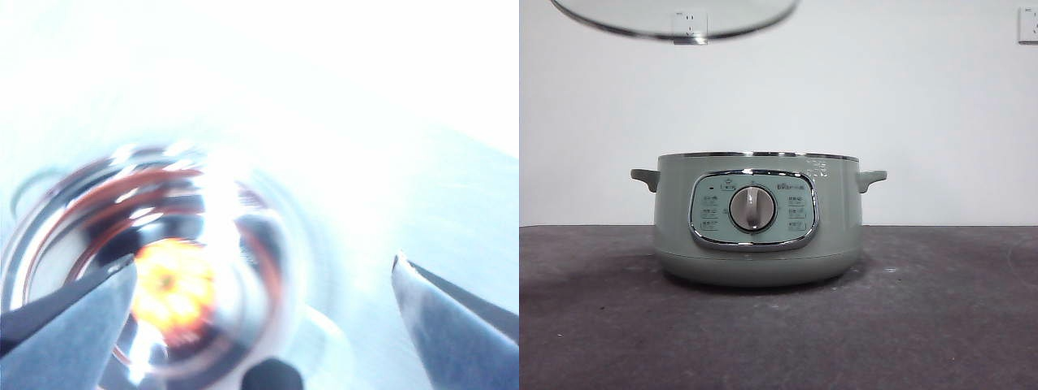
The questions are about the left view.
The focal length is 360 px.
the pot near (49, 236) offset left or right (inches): 7.0 to the left
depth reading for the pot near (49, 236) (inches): 11.9
